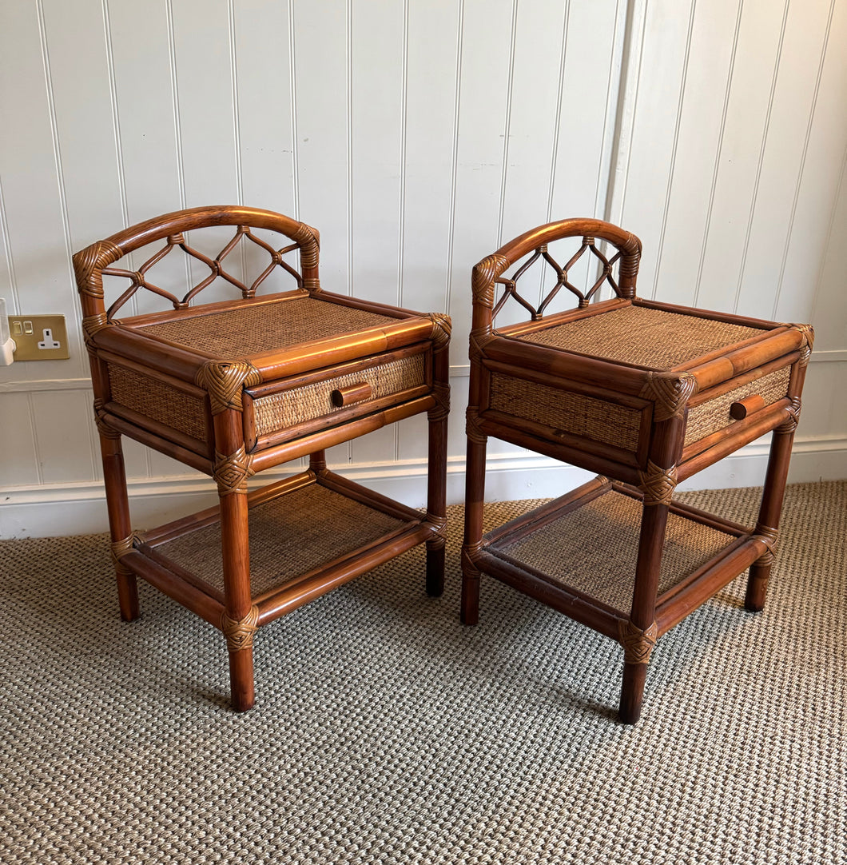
Q1. Teleop here, how wide is the bamboo table leg at <235, 554> so I can set the jaws in m? Tell me briefly.
A1. roughly 0.04 m

Q2. Length of the diamond lattice detail at <204, 260> in m? Tell me briefly.
A2. Estimated 0.32 m.

Q3. Straight-line distance, the diamond lattice detail at <204, 260> to the lower rattan shelf at <280, 546> in m? Tell me briefly.
A3. Roughly 0.48 m.

Q4. How long is the lower rattan shelf at <280, 546> in actual size in m? Tell me briefly.
A4. Somewhere around 0.48 m.

